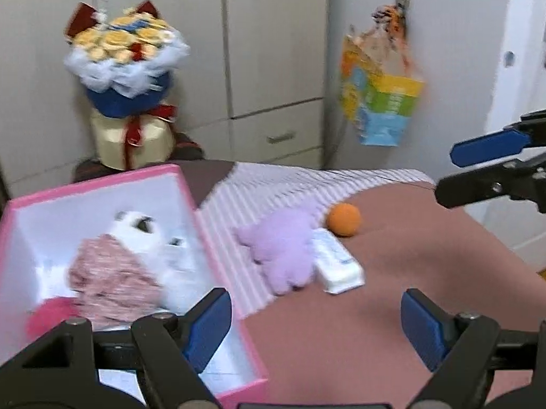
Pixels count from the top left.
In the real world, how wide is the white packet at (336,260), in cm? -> I'd estimate 4.2 cm.
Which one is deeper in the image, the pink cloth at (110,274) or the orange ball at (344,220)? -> Probably the orange ball.
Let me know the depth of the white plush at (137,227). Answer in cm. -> Estimated at 38.1 cm.
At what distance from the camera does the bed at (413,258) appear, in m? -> It's 0.468 m away.
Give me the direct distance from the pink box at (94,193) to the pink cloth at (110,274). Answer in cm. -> Looks like 11.6 cm.
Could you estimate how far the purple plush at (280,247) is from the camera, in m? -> I'd estimate 0.419 m.
